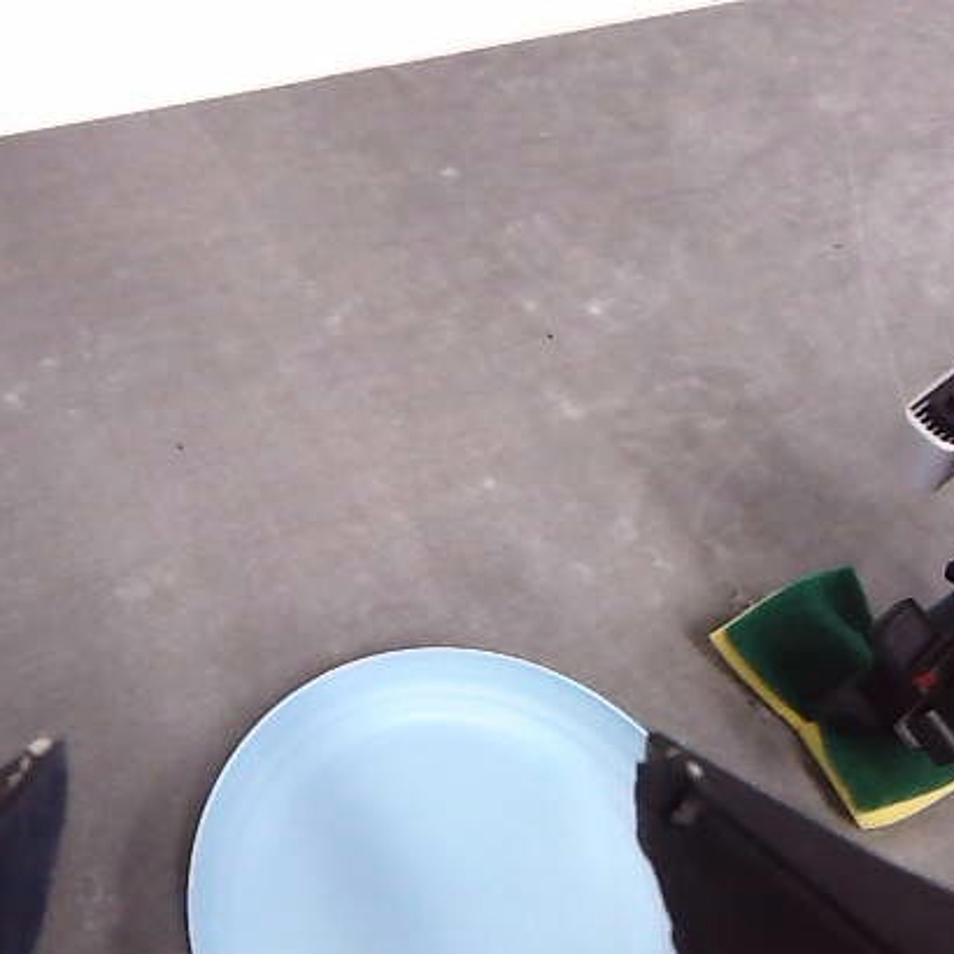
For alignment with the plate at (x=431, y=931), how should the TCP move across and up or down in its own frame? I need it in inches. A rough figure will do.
right 1 inch, down 8 inches

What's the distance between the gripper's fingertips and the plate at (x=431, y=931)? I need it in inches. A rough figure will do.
around 11 inches

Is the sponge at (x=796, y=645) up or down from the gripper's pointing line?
down

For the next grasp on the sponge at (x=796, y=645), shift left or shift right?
right

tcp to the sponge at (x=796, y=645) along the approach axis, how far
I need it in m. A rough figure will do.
around 0.29 meters

